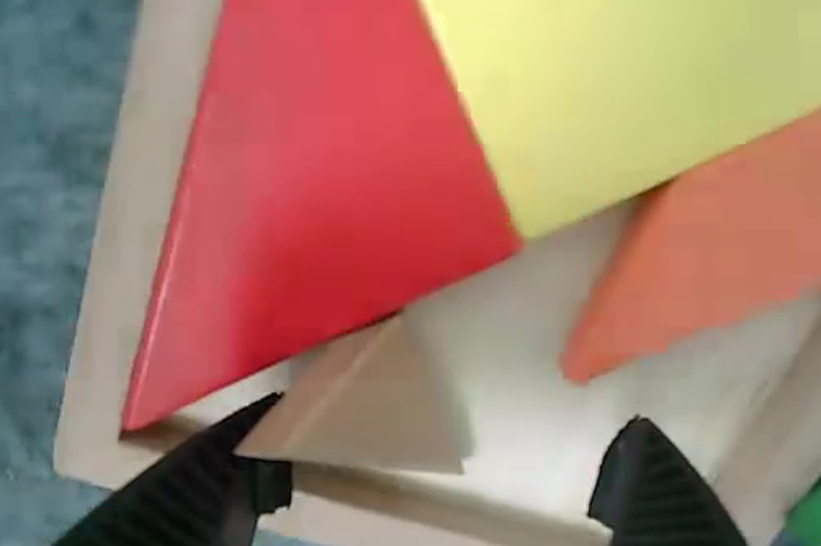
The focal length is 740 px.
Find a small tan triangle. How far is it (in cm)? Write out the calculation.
Position in the image: (368, 406)
Edge pixels: (349, 464), (358, 330)
Size in the image = √((358 − 349)² + (464 − 330)²) = 134 px
Physical size ≈ 2.0 cm
Depth = focal length × physical size / size in the image = 740 × 2.0 / 134 = 11.0 cm
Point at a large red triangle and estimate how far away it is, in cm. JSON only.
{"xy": [336, 198], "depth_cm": 10.4}
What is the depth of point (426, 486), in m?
0.132
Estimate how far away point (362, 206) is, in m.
0.104
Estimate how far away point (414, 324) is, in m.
0.119
